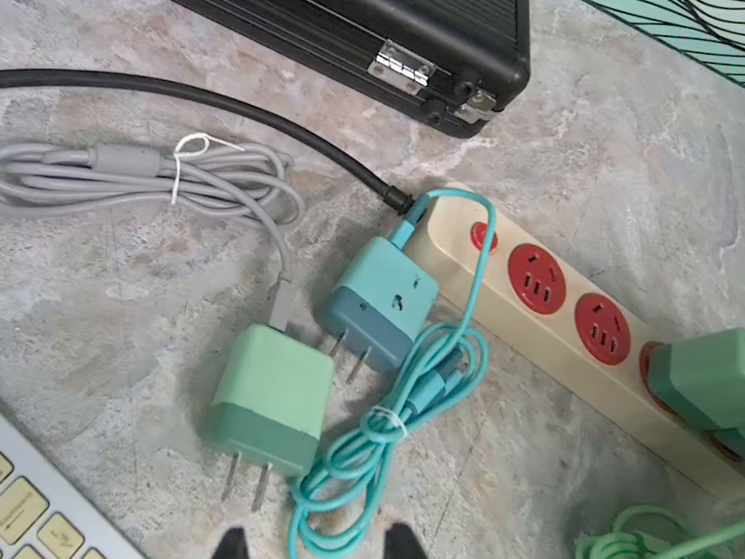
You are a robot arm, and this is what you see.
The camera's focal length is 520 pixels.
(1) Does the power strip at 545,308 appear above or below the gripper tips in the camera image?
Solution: above
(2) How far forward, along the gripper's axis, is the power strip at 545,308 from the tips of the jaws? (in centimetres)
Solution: 16.6 centimetres
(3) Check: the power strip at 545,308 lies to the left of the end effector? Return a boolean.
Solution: false
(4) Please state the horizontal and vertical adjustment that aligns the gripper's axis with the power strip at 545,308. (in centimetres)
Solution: 11.9 centimetres right, 6.1 centimetres down
